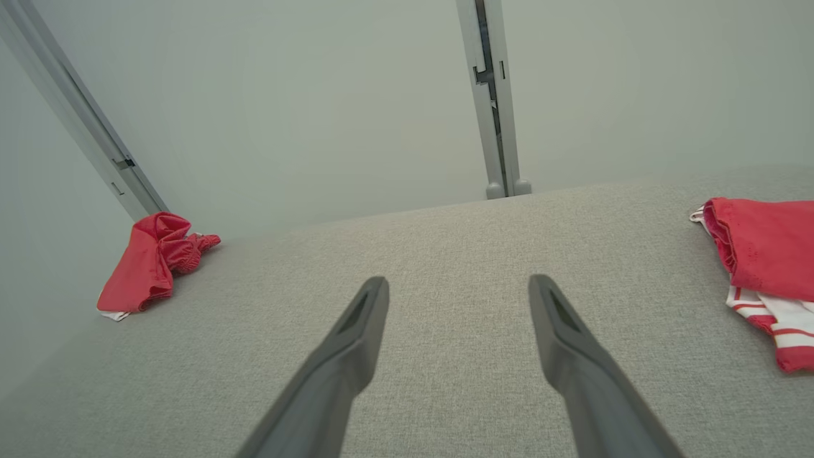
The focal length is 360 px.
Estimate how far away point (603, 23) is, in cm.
66.5
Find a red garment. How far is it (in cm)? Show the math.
Pixel: (159, 252)
Opposite edges: (105, 311), (187, 221)
Size in pixels = √((187 - 105)² + (311 - 221)²) = 122 px
Physical size ≈ 17.3 cm
Distance from the camera = focal length × physical size / size in pixels = 360 × 17.3 / 122 = 51.0 cm
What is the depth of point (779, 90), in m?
0.662
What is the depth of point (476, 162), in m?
0.869
